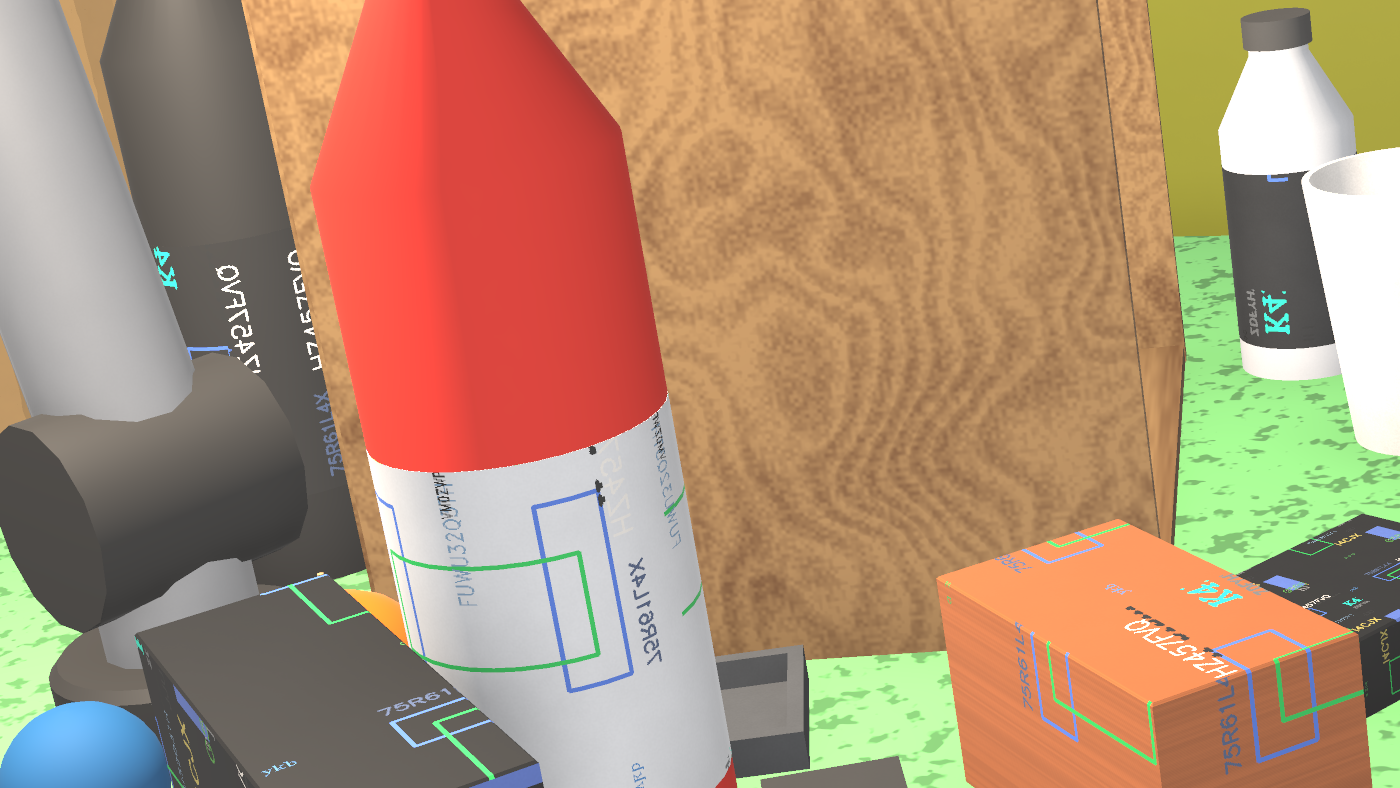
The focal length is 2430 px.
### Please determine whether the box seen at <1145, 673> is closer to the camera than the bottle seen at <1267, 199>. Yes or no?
Yes

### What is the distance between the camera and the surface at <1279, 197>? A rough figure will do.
107 cm

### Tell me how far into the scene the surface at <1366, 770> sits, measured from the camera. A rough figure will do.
68 cm

